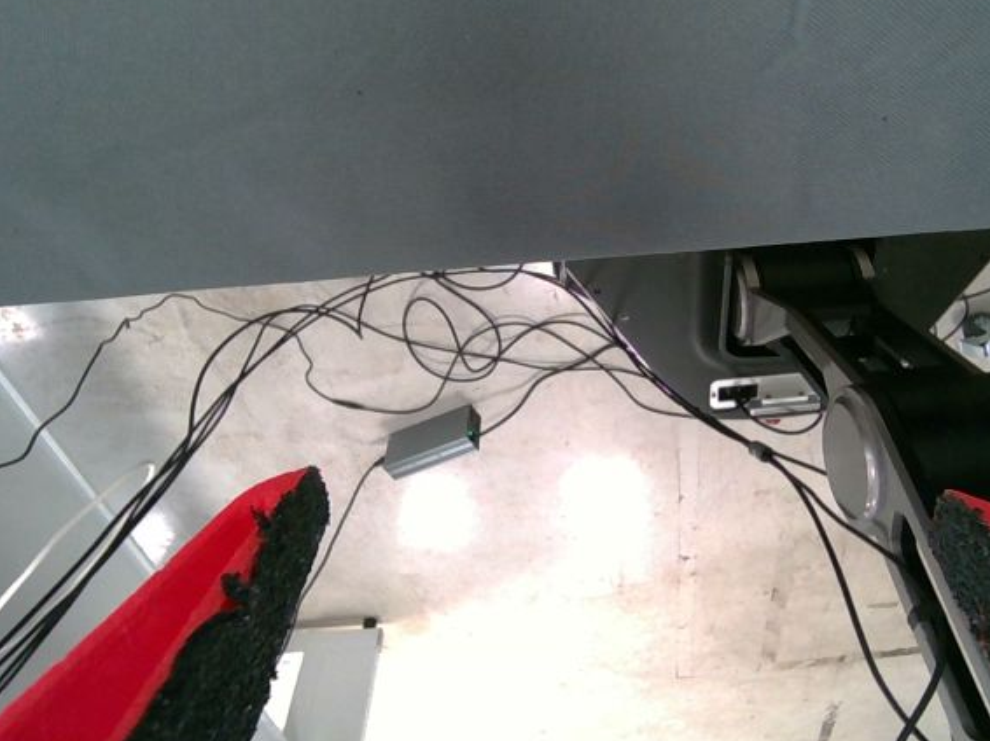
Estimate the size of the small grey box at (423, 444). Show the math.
True span ~ 21.4 cm
Edge pixels: (386, 458), (480, 424)
Span in the image = sqrt((480 - 386)**2 + (458 - 424)**2) = 100 px
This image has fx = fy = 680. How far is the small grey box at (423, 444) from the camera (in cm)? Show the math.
Distance from the camera = focal length * true span / span in the image = 680 * 21.4 / 100 = 145.5 cm
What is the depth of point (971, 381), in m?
0.543
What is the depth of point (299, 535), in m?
0.087
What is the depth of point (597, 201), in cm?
21.8
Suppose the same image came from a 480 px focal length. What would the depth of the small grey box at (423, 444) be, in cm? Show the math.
Distance from the camera = focal length * true span / span in the image = 480 * 21.4 / 100 = 102.7 cm
